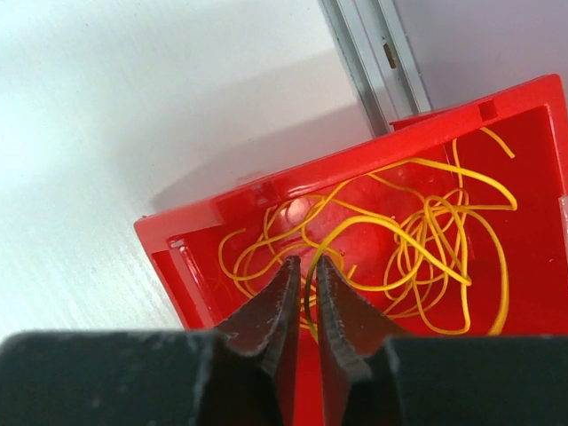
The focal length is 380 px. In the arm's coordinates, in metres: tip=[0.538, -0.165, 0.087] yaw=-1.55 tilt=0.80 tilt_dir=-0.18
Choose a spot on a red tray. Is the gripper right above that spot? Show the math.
Red tray: pixel (557, 305)
Spot straight below the gripper: (287, 240)
Offset right in the image ≈ 0.119 m
Offset up in the image ≈ -0.026 m
Image right, in the arm's axes = (cos(yaw), sin(yaw)) = (cos(-1.55), sin(-1.55)) = (0.021, -1.000)
Image up, in the arm's axes = (-sin(yaw), cos(yaw)) = (1.000, 0.021)
Move = offset right × image right + offset up × image up = 0.119 × (0.021, -1.000) + (-0.026) × (1.000, 0.021) = (-0.024, -0.120) m
Goal = tip + move = (0.538, -0.165) + (-0.024, -0.120) = (0.514, -0.285) m
Length of the move = √((-0.024)² + (-0.120)²) = 0.122 m
Lined up (within 0.02 m)? 0.122 ≥ 0.02, so no
